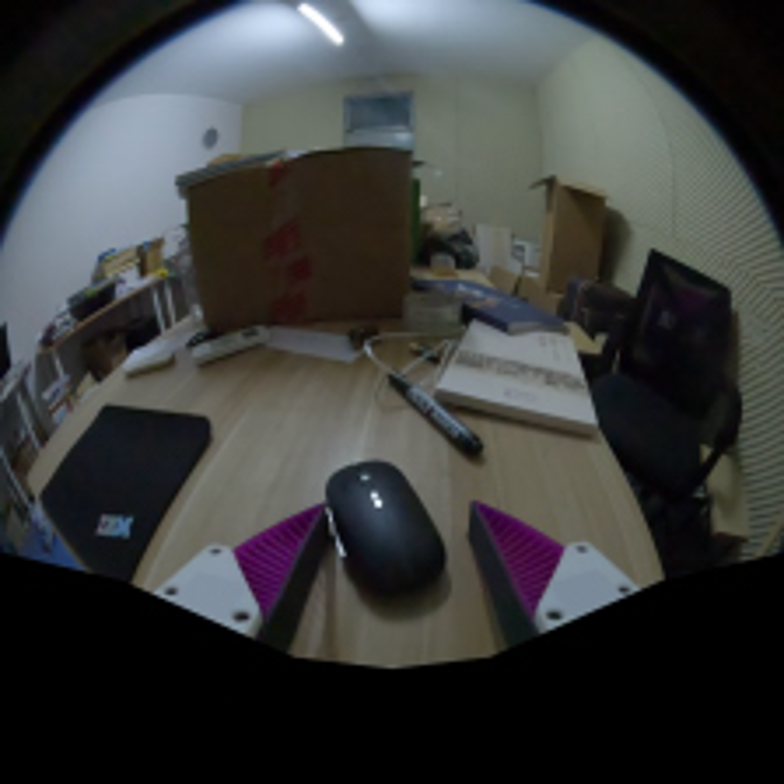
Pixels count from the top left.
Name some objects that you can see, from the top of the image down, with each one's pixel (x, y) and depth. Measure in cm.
1. brown cardboard box: [575, 215], 140.9 cm
2. brown cardboard box: [323, 236], 44.1 cm
3. brown cardboard box: [152, 257], 174.4 cm
4. clear plastic container: [442, 264], 87.5 cm
5. brown cardboard box: [530, 288], 203.0 cm
6. black office chair: [596, 306], 132.4 cm
7. clear plastic container: [435, 313], 44.4 cm
8. blue book: [516, 316], 46.4 cm
9. white remote control: [229, 344], 42.2 cm
10. black marker pen: [463, 439], 24.7 cm
11. black computer mouse: [390, 544], 14.1 cm

